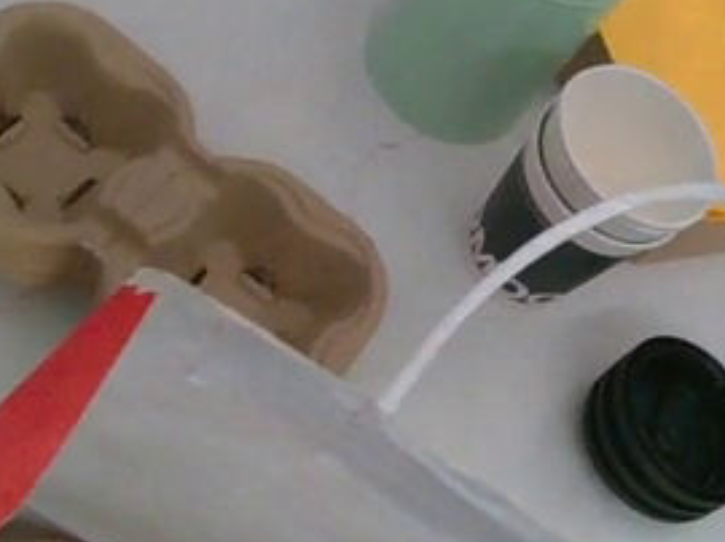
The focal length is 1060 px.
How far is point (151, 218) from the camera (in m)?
0.43
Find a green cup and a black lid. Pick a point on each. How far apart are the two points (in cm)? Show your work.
Green cup: at (473, 38), depth ~ 54.8 cm
Black lid: at (669, 427), depth ~ 54.9 cm
Difference in the image plane ~ 22.6 cm
Depth difference = 54.9 - 54.8 = 0.1 cm
Distance = sqrt(difference in the image plane**2 + depth difference**2) = sqrt(22.6**2 + 0.1**2) = 22.6 cm
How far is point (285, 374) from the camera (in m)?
0.24
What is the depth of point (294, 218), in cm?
46.2
